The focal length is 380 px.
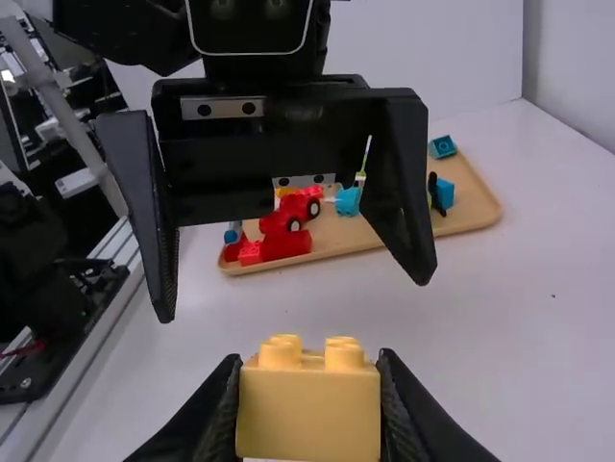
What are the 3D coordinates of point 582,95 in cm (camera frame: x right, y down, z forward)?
(42.6, -21.7, 57.9)

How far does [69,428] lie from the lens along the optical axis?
14.66 inches

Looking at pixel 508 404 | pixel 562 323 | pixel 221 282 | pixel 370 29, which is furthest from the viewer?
pixel 370 29

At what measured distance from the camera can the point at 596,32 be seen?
20.63 inches

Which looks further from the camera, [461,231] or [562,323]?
[461,231]

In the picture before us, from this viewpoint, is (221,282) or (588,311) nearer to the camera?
(588,311)

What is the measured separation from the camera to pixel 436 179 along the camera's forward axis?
48.5 centimetres

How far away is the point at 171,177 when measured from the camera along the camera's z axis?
179 millimetres

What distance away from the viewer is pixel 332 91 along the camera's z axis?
0.545 feet

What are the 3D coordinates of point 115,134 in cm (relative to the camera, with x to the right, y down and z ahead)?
(-7.0, -3.7, 13.6)

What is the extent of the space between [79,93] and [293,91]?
1.68 m

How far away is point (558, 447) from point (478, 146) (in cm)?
48.6

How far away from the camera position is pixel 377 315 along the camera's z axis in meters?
0.39

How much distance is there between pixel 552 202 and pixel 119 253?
0.61 metres

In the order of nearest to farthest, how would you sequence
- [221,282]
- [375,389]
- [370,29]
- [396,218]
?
[375,389]
[396,218]
[221,282]
[370,29]

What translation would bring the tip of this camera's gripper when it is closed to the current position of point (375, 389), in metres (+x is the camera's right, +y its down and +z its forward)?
(0.014, -0.001, -0.012)

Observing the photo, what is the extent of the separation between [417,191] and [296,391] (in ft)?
0.31

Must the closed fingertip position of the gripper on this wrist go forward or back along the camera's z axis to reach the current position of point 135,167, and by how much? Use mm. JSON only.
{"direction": "forward", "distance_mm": 37}

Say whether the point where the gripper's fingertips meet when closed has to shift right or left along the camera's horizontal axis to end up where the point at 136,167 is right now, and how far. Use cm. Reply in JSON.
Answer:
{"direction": "left", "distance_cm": 6.1}

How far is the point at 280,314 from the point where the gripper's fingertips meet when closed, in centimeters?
33.7

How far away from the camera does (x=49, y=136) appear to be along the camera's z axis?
5.504 feet

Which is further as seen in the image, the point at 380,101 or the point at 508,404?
the point at 508,404

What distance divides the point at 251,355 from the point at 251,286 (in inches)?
4.43

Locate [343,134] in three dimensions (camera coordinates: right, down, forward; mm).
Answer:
(17, -48, 180)

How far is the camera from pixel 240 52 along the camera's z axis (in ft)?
0.47

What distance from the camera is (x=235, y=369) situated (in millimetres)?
86

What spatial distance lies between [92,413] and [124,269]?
0.20 meters
